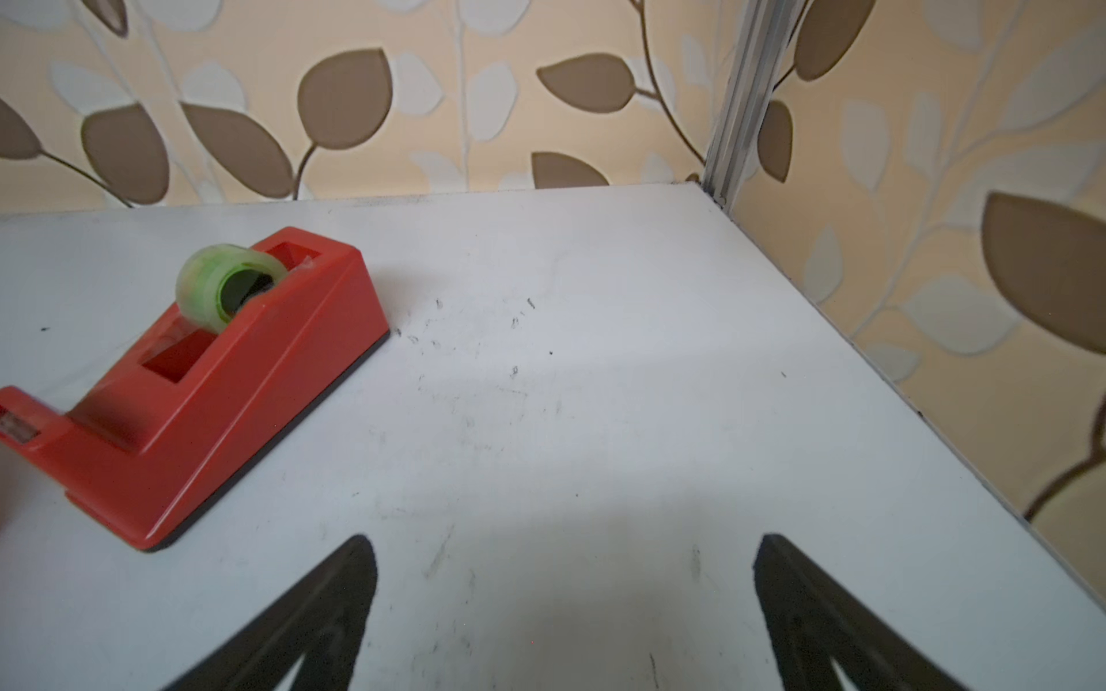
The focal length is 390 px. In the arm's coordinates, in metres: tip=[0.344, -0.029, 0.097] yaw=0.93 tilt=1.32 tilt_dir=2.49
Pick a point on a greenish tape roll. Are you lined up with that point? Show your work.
Greenish tape roll: pixel (231, 287)
Going straight down, the gripper lands at: (551, 653)
Gap right in the picture: about -0.160 m
Gap up in the picture: about 0.120 m
Picture right, in the arm's axes = (cos(yaw), sin(yaw)) = (cos(0.93), sin(0.93)) = (0.598, 0.802)
Picture up, in the arm's axes = (-sin(yaw), cos(yaw)) = (-0.802, 0.598)
Move = gap right * picture right + gap up * picture up = -0.160 * (0.598, 0.802) + 0.120 * (-0.802, 0.598) = (-0.192, -0.057) m
Goal = tip + move = (0.344, -0.029) + (-0.192, -0.057) = (0.152, -0.086) m
Distance to move = sqrt((-0.192)^2 + (-0.057)^2) = 0.200 m
Lined up (within 0.02 m)? 0.200 >= 0.02, so no
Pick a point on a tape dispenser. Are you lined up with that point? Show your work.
Tape dispenser: pixel (197, 383)
Going straight down, the gripper lands at: (551, 653)
Gap right in the picture: about -0.158 m
Gap up in the picture: about 0.078 m
Picture right, in the arm's axes = (cos(yaw), sin(yaw)) = (cos(0.93), sin(0.93)) = (0.598, 0.802)
Picture up, in the arm's axes = (-sin(yaw), cos(yaw)) = (-0.802, 0.598)
Move = gap right * picture right + gap up * picture up = -0.158 * (0.598, 0.802) + 0.078 * (-0.802, 0.598) = (-0.157, -0.080) m
Goal = tip + move = (0.344, -0.029) + (-0.157, -0.080) = (0.187, -0.109) m
Distance to move = sqrt((-0.157)^2 + (-0.080)^2) = 0.176 m
Lined up (within 0.02 m)? 0.176 >= 0.02, so no
